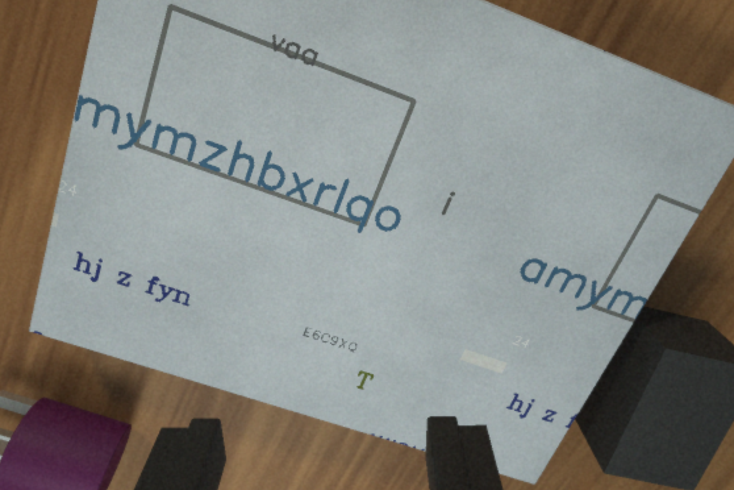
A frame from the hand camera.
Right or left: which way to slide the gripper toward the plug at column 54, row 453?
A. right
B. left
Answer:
B. left
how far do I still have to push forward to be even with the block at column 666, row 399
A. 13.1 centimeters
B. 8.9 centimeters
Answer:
B. 8.9 centimeters
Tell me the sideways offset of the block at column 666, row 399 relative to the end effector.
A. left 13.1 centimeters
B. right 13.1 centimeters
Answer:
B. right 13.1 centimeters
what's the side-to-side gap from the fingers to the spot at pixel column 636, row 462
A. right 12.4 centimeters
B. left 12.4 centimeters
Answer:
A. right 12.4 centimeters
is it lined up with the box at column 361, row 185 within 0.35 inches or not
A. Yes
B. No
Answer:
B. No
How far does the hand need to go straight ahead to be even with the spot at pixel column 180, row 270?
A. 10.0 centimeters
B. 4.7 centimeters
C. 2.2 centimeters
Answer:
A. 10.0 centimeters
